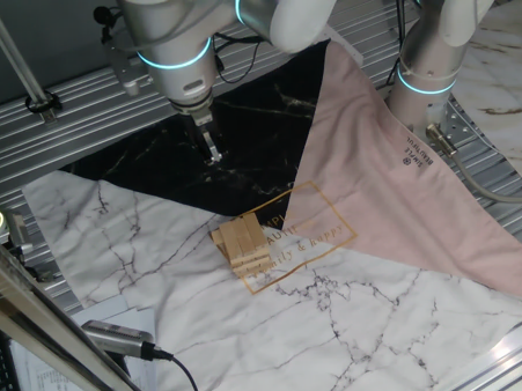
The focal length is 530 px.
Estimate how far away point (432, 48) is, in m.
1.007
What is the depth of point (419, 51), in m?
1.031
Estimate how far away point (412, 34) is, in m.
1.032
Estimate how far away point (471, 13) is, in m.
0.933
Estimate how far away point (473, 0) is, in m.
0.905
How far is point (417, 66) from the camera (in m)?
1.060
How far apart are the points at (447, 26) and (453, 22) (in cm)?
1.3
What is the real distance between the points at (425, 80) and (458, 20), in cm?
16.5
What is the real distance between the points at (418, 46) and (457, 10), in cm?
12.8
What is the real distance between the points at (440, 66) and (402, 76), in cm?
9.6
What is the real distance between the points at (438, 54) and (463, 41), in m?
0.051
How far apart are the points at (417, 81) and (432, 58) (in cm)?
7.1
